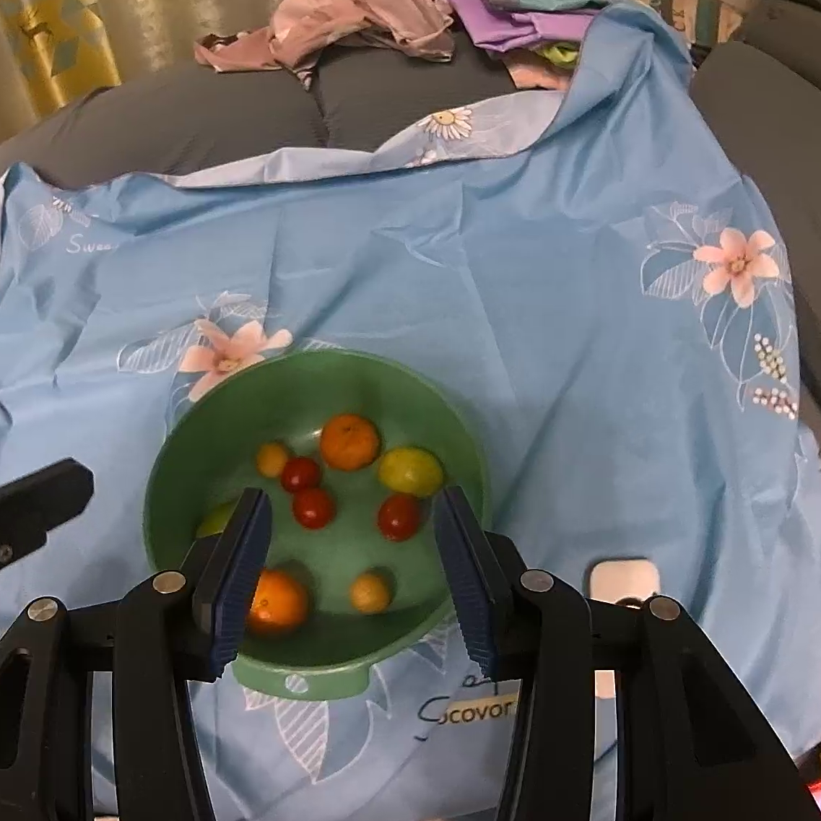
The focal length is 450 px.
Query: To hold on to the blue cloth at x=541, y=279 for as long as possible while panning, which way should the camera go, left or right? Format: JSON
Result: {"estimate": "right"}
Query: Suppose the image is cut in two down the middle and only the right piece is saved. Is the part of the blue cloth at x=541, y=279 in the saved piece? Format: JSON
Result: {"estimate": "yes"}
